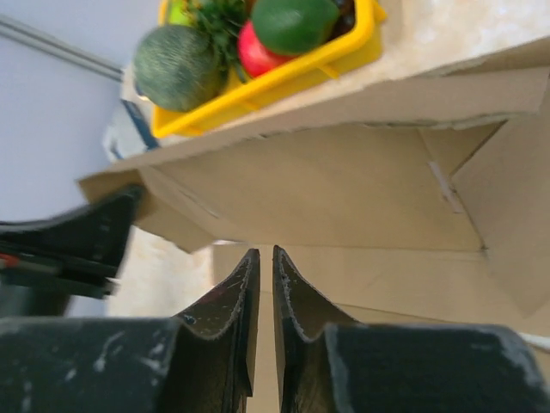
Query: depth of the surface at (x=237, y=67) relative to the surface at (x=261, y=70), how much more
[cm] No need to be exact.
Result: About 8 centimeters further away.
Query: What's the range from the camera to the surface at (x=176, y=76)? [cm] No need to be exact.
Result: Roughly 45 centimeters.
Query: i need the depth for the surface at (x=261, y=227)
[cm] No need to be exact.
Result: The surface at (x=261, y=227) sits about 37 centimeters away.
Query: Guess how far the surface at (x=176, y=281) is from the lens. [cm] No need to be exact.
Result: Looks like 55 centimeters.
Query: Checking: how far is the surface at (x=261, y=227) from the surface at (x=176, y=76)? [cm] No need to be exact.
Result: Roughly 24 centimeters.
Query: Straight-line distance, the surface at (x=204, y=108) to the surface at (x=72, y=233)? [cm] No need to be exact.
Result: Looks like 24 centimeters.
Query: How far back from the lens is the surface at (x=204, y=108)? [cm] No need to be exact.
Result: Approximately 44 centimeters.
